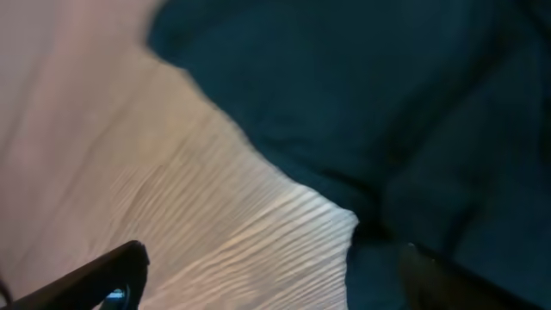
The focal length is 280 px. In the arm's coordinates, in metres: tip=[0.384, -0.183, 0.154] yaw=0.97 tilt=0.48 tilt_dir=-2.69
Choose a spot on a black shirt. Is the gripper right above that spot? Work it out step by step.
Black shirt: pixel (362, 95)
Where the gripper would land: (349, 163)
Offset right in the picture: about 0.007 m
Offset up in the picture: about 0.056 m
Picture right, in the arm's axes = (cos(yaw), sin(yaw)) = (cos(0.97), sin(0.97)) = (0.565, 0.825)
Picture up, in the arm's axes = (-sin(yaw), cos(yaw)) = (-0.825, 0.565)
Move = offset right * picture right + offset up * picture up = 0.007 * (0.565, 0.825) + 0.056 * (-0.825, 0.565) = (-0.042, 0.037) m
Goal = tip + move = (0.384, -0.183) + (-0.042, 0.037) = (0.342, -0.146) m
Length of the move = sqrt((-0.042)^2 + 0.037^2) = 0.056 m
Lined up (within 0.02 m)? 0.056 >= 0.02, so no
